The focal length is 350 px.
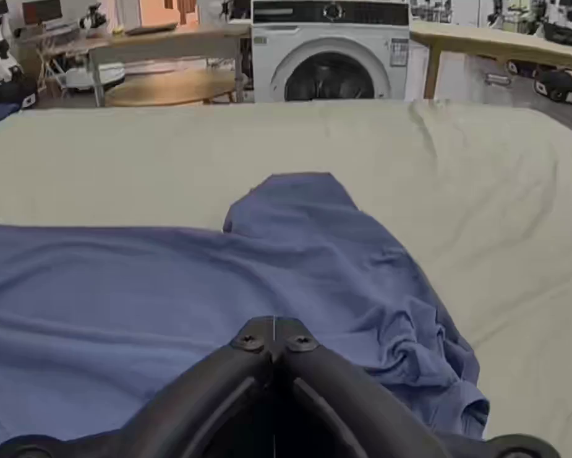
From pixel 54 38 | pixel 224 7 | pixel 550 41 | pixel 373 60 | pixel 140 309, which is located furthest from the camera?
pixel 54 38

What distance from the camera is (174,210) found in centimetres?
46.1

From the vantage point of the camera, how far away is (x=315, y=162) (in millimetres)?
570

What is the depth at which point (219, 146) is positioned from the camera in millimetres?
635

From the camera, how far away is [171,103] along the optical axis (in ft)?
4.583

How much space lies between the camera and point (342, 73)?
1.223 metres

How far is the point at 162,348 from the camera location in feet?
0.923

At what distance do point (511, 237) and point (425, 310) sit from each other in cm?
20.1

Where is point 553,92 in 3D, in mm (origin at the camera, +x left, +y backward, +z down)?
(-2949, -2915, -1332)

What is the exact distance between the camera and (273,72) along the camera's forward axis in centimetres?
121.3

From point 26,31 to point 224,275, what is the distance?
555.6 centimetres

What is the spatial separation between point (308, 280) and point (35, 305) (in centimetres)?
28.0

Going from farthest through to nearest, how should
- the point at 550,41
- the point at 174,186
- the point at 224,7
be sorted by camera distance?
the point at 224,7 → the point at 550,41 → the point at 174,186

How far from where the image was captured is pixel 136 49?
1.282 meters

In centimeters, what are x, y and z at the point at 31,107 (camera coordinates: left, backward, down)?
(272.7, -293.4, -118.3)

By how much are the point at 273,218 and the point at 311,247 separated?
0.211 feet

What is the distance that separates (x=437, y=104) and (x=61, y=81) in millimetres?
4300

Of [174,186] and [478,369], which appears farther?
[174,186]

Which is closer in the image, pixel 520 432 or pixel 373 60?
pixel 520 432

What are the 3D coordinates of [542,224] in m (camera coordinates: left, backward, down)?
(-0.358, -0.411, 0.010)

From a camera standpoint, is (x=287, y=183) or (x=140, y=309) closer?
(x=140, y=309)

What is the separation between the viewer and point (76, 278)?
1.097 ft

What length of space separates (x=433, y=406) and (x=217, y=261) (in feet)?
0.795
